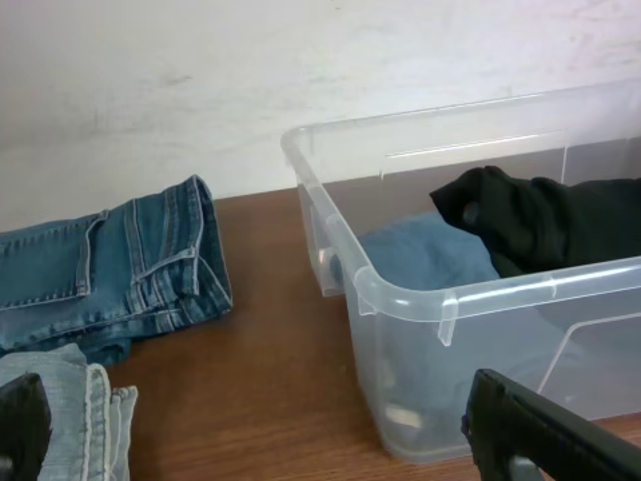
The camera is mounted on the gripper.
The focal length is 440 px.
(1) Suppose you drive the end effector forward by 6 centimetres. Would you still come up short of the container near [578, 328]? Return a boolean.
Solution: true
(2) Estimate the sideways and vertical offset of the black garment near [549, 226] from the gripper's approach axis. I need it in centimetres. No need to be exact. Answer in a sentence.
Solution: To line the gripper up with the black garment near [549, 226] in its own frame, it should move 23 centimetres right and 7 centimetres down.
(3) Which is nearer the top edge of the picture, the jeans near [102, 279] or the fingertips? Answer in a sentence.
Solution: The jeans near [102, 279] is nearer the top of the picture than the fingertips.
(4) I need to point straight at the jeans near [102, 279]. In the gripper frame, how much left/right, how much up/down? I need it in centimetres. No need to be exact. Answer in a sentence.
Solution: To line the gripper up with the jeans near [102, 279] in its own frame, it should move 14 centimetres left and 13 centimetres down.
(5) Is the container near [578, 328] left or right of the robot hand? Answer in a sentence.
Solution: For alignment with the container near [578, 328], the direction of travel is right.
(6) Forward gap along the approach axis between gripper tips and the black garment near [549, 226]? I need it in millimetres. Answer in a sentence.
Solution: Projected onto the approach axis, the distance from the fingertips to the black garment near [549, 226] comes to 241 millimetres.
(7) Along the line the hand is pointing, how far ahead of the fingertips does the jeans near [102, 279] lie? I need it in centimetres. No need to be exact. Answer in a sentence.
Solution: The jeans near [102, 279] lies ahead of the gripper tips, along the gripper axis, by 26 centimetres.
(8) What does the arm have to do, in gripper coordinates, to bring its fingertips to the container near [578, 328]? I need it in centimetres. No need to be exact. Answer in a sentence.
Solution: Measured from the fingertips in gripper coordinates, the container near [578, 328] lies 15 centimetres right, 5 centimetres down and 9 centimetres forward.
